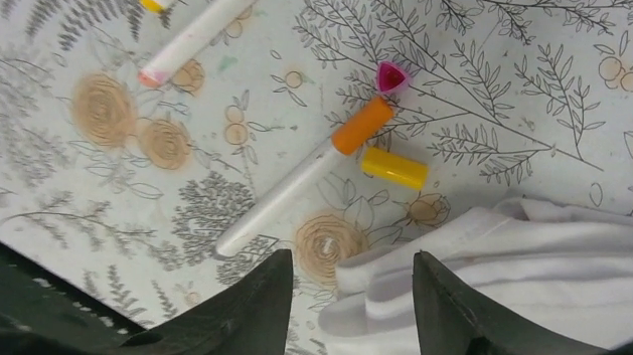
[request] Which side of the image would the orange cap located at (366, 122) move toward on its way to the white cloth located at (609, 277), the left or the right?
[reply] right
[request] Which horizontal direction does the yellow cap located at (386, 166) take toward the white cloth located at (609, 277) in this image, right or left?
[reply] right
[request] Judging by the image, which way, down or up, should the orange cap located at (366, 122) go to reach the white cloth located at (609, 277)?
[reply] down
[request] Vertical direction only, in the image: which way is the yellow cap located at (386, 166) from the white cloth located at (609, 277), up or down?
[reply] up
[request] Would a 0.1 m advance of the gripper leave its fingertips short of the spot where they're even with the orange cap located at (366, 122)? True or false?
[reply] false
